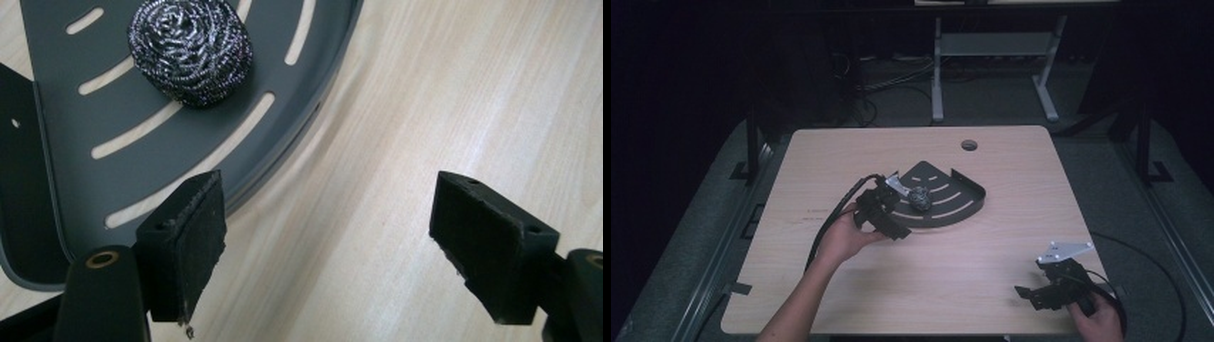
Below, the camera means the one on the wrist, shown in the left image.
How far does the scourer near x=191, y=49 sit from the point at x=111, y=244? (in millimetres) 112 millimetres
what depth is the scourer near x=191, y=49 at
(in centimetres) 14.5 centimetres
